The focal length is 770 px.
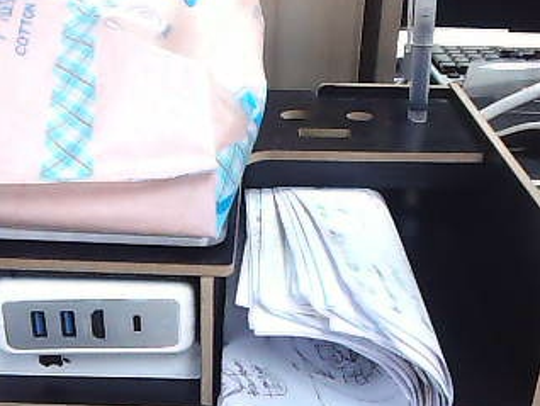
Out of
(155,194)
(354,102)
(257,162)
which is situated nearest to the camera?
(155,194)

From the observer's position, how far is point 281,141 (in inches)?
15.28

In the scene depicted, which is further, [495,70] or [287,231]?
[495,70]

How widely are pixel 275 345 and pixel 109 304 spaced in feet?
0.216

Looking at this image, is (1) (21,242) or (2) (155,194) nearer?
(2) (155,194)

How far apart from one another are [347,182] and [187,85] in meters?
0.137

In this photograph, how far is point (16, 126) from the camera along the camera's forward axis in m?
0.256

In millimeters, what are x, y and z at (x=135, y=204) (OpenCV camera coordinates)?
(-46, 1, 263)

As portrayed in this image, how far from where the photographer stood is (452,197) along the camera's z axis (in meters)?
0.397

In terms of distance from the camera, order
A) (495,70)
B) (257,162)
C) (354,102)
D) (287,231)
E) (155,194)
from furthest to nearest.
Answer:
(495,70)
(354,102)
(257,162)
(287,231)
(155,194)

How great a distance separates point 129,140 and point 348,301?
93 mm

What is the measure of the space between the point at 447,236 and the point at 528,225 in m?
0.096

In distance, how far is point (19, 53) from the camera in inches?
10.59

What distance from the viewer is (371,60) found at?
1.579ft

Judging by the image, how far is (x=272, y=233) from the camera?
1.063 ft

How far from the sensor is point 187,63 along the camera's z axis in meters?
0.275

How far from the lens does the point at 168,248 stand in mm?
293

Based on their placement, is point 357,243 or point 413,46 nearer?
point 357,243

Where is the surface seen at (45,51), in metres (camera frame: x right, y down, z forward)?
(-0.080, -0.054, 0.271)

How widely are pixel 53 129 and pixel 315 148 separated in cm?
15.8

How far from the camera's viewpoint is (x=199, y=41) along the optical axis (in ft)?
1.029

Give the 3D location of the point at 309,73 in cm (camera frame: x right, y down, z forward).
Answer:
(2.4, -8.0, 48.0)

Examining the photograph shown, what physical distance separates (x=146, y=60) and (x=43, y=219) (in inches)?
2.65
